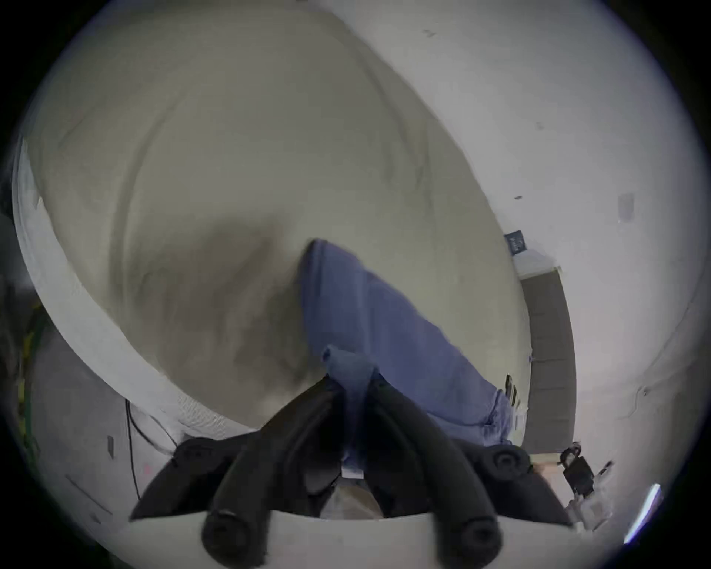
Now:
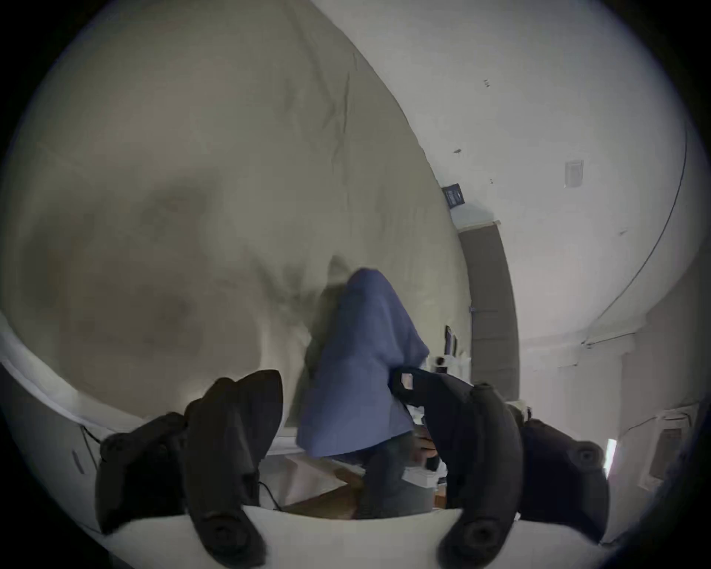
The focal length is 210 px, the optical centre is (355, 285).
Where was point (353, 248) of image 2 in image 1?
[443, 299]
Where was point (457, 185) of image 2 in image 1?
[519, 231]
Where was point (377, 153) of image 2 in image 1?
[454, 210]
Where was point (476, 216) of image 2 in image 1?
[538, 262]
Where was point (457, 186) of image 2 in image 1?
[519, 232]
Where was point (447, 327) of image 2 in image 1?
[508, 376]
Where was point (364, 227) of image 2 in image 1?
[450, 281]
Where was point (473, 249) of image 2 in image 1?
[535, 297]
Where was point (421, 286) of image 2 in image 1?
[490, 335]
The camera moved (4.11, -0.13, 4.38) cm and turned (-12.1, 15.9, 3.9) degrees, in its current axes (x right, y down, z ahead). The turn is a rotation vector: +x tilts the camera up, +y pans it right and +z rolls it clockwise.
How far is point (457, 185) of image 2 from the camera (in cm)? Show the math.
In image 1: (519, 231)
Lens distortion: too large to triangulate
Estimated depth: about 112.0 cm
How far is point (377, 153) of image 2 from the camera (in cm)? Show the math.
In image 1: (454, 210)
Lens distortion: too large to triangulate
Estimated depth: about 34.8 cm
